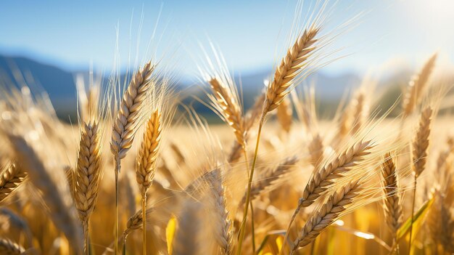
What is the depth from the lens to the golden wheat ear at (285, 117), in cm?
101.0
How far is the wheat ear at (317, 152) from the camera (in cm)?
71.1
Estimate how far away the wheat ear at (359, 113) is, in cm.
91.6
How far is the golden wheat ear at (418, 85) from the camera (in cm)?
83.9
